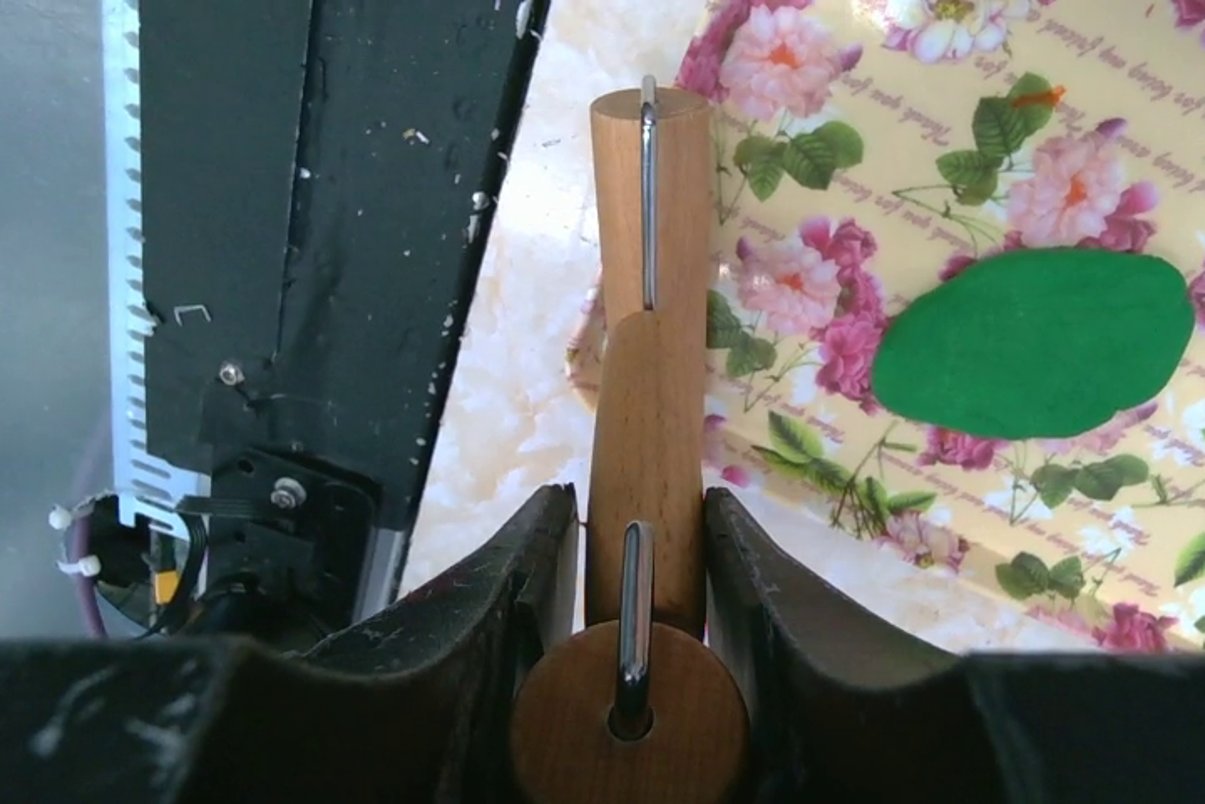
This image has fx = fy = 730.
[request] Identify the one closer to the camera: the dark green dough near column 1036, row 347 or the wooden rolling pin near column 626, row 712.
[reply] The wooden rolling pin
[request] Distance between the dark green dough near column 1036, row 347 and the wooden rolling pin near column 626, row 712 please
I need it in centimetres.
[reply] Roughly 19.2 cm
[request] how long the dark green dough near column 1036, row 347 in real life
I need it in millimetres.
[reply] Roughly 89 mm
